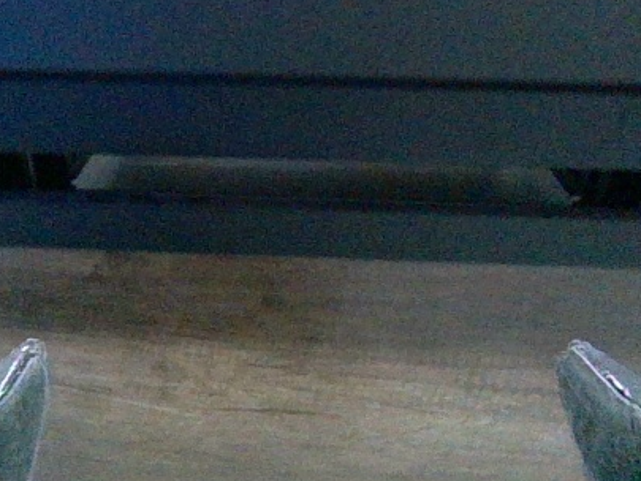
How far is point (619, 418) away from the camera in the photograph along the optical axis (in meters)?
0.091

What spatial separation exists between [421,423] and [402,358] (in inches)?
1.77

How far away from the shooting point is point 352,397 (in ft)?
1.230

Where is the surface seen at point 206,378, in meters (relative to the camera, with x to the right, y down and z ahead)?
(-0.067, 0.081, 0.367)

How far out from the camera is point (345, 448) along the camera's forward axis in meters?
0.390

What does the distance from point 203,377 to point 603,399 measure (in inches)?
11.77

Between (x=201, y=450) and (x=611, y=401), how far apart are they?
33.1 cm

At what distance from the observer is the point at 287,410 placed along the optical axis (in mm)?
376

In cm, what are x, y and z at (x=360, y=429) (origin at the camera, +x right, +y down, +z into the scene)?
(2.3, 11.3, 38.4)

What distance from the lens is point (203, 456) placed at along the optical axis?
386mm

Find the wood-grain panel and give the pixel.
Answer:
(263, 470)

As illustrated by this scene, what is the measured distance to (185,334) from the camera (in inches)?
14.08

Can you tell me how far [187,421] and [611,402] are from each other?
320mm

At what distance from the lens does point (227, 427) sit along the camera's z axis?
379 millimetres

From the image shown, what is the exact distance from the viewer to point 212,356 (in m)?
0.364
